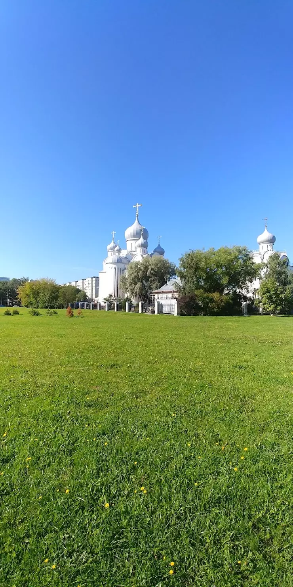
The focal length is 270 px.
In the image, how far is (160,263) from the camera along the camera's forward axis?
41.2 metres

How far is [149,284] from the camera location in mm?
41812

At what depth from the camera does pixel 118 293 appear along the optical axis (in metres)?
57.0

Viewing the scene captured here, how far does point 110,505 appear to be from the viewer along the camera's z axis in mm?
2090

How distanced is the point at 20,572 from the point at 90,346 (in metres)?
6.67

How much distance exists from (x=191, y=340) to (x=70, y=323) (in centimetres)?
863

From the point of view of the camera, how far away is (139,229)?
60.2 meters

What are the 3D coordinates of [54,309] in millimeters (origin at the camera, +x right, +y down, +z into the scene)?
(-10170, 1720, 30062)

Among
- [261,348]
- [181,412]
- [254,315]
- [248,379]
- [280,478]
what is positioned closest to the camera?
[280,478]

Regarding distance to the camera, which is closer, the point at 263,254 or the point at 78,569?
the point at 78,569

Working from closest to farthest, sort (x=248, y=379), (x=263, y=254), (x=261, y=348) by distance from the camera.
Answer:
(x=248, y=379)
(x=261, y=348)
(x=263, y=254)

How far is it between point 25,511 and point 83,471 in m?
0.54

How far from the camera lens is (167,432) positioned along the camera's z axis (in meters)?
3.06

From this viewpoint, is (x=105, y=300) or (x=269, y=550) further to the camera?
(x=105, y=300)

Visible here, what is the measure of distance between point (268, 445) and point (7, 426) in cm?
293

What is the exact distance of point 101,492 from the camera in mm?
2211

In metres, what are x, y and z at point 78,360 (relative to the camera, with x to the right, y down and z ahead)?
(-1.58, 1.54, 6.31)

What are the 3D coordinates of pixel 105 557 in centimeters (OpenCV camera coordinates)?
(-26, 165, 171)

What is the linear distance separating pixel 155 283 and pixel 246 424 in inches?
1494

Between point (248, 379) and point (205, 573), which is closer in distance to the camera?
point (205, 573)

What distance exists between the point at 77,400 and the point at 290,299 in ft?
106

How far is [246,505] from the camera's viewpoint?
2078mm

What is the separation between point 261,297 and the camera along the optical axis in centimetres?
2805
